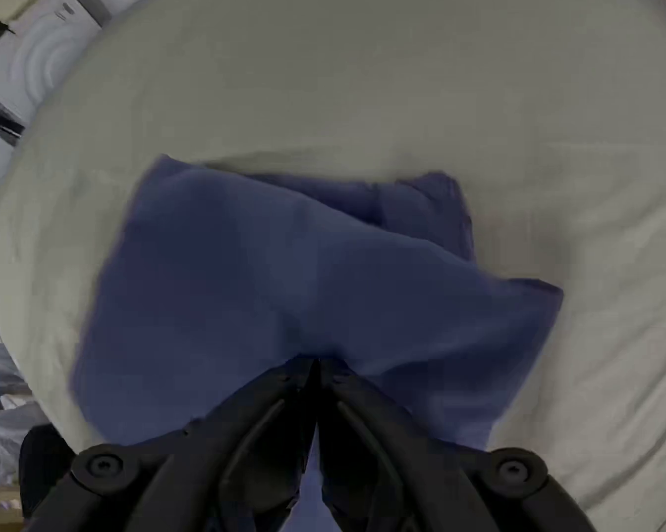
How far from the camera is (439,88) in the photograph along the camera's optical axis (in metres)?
0.148

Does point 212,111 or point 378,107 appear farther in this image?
point 212,111

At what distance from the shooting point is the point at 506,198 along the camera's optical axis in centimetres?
13.1

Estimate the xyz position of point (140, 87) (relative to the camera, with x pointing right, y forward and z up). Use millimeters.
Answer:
(-222, 227, 200)

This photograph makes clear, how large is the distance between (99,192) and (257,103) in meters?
0.181

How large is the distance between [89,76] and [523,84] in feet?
2.234

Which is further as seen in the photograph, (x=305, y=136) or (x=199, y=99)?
(x=199, y=99)

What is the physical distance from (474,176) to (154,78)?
1.086 feet

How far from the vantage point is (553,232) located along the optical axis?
121mm

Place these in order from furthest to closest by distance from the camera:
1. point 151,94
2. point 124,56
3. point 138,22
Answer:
point 138,22
point 124,56
point 151,94

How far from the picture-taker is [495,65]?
14.5cm

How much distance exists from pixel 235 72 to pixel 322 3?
12.5 cm

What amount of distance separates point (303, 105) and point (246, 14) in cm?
20.4

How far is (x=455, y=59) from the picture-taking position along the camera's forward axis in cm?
15.1

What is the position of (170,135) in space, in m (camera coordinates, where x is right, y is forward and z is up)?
(-0.132, 0.186, 0.103)

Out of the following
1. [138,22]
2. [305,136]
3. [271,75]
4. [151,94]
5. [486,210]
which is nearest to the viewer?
[486,210]

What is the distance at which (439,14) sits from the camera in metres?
0.164

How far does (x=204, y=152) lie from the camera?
0.172 meters

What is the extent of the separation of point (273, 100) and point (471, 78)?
14.0 cm

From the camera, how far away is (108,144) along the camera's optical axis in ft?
0.693

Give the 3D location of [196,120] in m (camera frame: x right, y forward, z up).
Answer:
(-0.107, 0.183, 0.112)

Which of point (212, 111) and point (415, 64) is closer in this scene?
point (415, 64)

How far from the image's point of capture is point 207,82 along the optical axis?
0.194m
